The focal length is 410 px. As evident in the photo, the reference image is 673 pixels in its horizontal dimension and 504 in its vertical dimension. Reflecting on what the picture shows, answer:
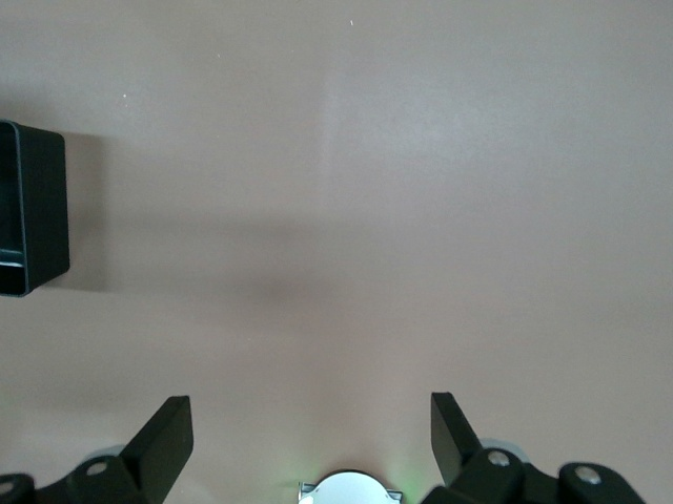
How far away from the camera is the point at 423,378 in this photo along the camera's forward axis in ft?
2.287

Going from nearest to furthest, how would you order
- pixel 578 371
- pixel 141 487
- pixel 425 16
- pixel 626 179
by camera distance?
pixel 141 487
pixel 425 16
pixel 626 179
pixel 578 371

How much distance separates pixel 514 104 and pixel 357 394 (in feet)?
1.740

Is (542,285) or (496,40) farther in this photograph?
(542,285)

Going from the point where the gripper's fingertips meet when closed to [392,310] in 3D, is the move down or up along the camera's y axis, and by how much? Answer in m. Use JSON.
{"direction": "down", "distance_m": 0.034}

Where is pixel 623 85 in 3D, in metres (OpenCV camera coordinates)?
(0.409, -0.243, 0.581)

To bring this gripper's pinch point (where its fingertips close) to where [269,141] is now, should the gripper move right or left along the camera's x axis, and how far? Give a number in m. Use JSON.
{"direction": "left", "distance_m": 0.095}

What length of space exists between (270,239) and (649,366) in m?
0.664

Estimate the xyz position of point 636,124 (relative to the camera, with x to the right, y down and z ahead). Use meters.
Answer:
(0.437, -0.190, 0.592)

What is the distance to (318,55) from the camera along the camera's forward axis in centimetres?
58.9

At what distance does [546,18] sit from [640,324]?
501mm

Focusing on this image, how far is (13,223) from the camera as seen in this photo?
2.091ft

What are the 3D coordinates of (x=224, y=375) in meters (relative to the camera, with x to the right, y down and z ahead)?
(-0.201, 0.214, 0.713)

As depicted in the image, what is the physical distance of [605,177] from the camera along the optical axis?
61.1 cm

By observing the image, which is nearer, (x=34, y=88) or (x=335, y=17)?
(x=335, y=17)

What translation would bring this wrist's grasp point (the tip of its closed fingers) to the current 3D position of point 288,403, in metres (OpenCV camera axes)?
(-0.079, 0.207, 0.556)

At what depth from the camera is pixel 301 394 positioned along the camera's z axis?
2.344 feet

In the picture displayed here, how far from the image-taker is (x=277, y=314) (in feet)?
2.238

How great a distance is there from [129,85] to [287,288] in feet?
1.288

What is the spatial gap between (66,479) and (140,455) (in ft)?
0.057

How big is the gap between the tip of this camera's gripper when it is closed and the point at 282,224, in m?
0.501

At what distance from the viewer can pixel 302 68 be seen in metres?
0.594

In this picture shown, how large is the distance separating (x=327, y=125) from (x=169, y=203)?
0.915 ft

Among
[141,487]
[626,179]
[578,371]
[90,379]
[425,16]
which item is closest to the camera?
[141,487]

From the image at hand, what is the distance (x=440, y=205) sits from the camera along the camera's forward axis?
2.068 feet

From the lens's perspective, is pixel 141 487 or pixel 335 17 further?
pixel 335 17

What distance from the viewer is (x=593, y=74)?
57.9 cm
